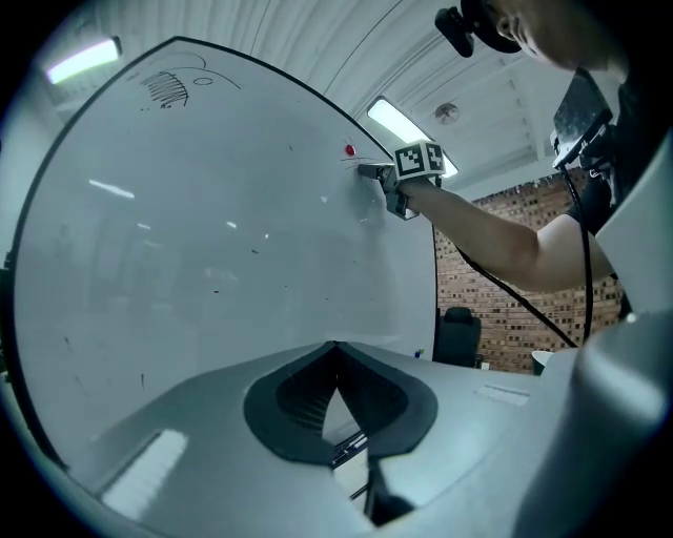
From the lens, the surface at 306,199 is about 27 centimeters away.
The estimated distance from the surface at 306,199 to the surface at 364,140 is 34 centimeters.
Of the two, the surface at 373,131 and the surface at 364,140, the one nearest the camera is the surface at 364,140.
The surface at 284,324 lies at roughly 22 centimeters from the camera.
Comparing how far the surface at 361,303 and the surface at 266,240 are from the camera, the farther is the surface at 361,303.
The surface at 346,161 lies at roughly 35 centimeters from the camera.
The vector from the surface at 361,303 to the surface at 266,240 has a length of 23 centimeters.
